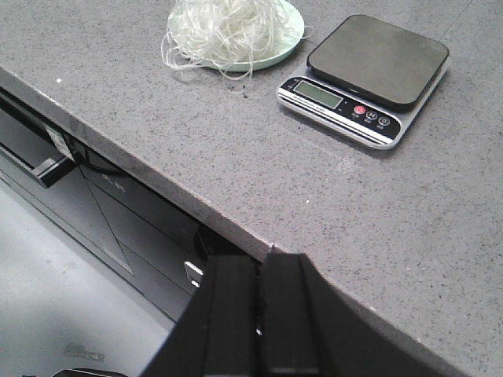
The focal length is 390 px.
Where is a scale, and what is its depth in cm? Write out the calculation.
Location: (364, 84)
Edges: (314, 50), (423, 105)
Size in pixels = √((423 - 314)² + (105 - 50)²) = 122 px
Real size ≈ 14.1 cm
Distance from the camera = focal length × real size / size in pixels = 390 × 14.1 / 122 = 45.1 cm
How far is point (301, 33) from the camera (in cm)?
52.0
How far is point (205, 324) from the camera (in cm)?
8.1
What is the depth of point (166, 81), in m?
0.48
